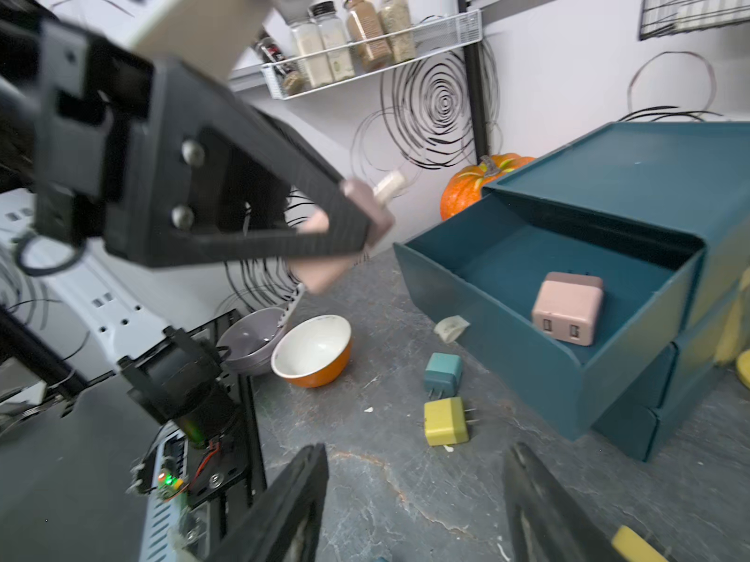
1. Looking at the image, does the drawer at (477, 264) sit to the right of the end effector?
yes
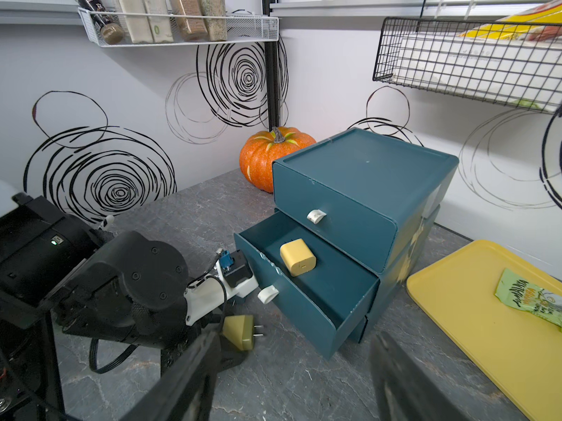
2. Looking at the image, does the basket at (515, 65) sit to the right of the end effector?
yes
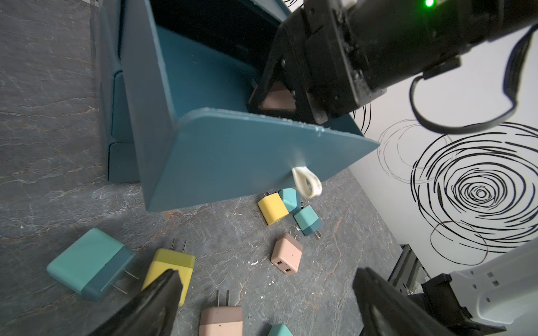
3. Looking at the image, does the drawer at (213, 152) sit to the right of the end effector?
no
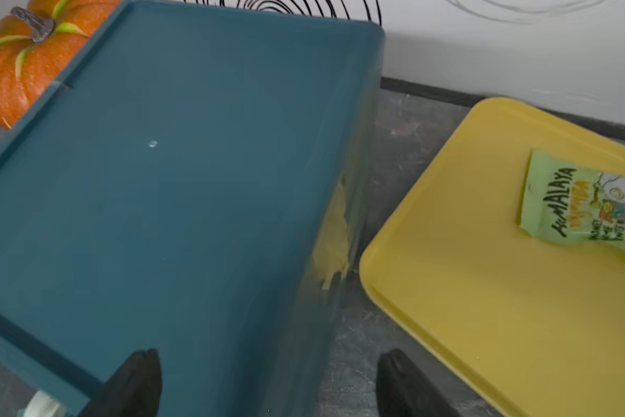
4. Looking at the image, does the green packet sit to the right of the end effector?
yes
